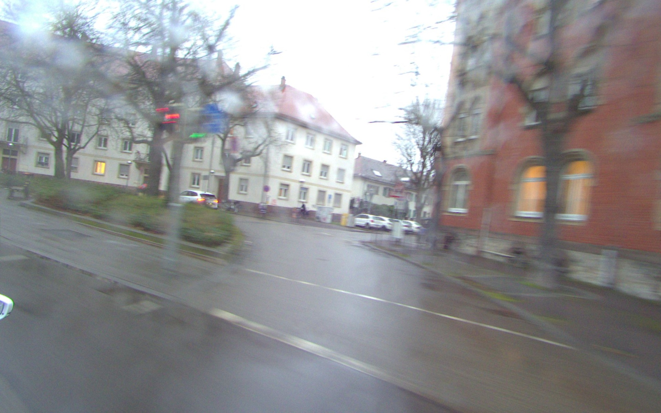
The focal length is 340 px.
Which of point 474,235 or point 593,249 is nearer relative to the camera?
point 593,249

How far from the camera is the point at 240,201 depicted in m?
37.7

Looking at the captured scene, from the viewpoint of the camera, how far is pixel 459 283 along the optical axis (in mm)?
9450

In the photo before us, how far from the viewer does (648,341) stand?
18.6ft

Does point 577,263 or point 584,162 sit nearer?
point 577,263

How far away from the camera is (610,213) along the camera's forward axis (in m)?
11.4

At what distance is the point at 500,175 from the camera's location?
55.1 feet

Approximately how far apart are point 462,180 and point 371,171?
35.3m

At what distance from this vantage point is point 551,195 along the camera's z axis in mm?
9532

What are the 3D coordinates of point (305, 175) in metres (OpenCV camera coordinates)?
(-3.08, -4.47, 39.00)

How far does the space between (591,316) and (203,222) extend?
10562mm

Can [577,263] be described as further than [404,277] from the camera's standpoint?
Yes

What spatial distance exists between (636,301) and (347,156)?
3583 centimetres

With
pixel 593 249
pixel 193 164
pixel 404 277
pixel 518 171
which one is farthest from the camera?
pixel 193 164

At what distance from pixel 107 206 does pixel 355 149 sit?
33.8 metres

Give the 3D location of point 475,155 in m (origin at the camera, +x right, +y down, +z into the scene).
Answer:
(7.66, -3.08, 18.16)

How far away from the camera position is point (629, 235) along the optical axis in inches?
412

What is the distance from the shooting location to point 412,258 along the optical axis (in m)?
13.8

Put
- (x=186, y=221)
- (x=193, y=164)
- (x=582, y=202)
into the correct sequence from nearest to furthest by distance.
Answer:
(x=186, y=221) → (x=582, y=202) → (x=193, y=164)

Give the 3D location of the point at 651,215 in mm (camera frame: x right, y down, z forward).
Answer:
(9290, -6, 9886)

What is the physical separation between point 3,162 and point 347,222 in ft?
132

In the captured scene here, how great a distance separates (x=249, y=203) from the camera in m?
37.1

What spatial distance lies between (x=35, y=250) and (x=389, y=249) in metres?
12.7
